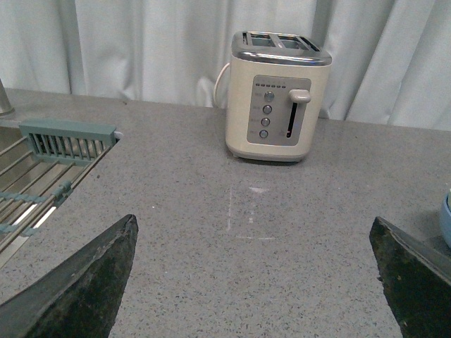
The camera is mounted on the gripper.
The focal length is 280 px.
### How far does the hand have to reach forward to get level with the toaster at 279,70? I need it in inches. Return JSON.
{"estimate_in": 13.3}

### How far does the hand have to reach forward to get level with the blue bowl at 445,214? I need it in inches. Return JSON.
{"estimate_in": 7.6}

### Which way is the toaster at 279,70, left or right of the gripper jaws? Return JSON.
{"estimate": "right"}

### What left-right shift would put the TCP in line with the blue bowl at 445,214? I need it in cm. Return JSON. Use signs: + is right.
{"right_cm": 26.3}

